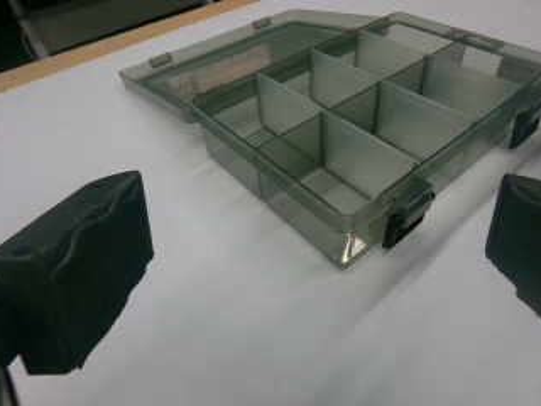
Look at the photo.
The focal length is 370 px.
Am I right that the spot at pixel 283,95 is closer to the camera than the spot at pixel 421,34, or not?
yes
Okay, the spot at pixel 119,334 versus the spot at pixel 300,39: which one's closer to the camera?
spot at pixel 119,334
whats closer to the camera the spot at pixel 119,114 or the spot at pixel 491,65
spot at pixel 491,65
Tell me the distance from the viewpoint to the spot at pixel 154,178. (in mm) Leave out the unit.
241
Compute the norm of the vector from the spot at pixel 491,65 to the spot at pixel 119,334. (in mm) Leave out the unit.
284
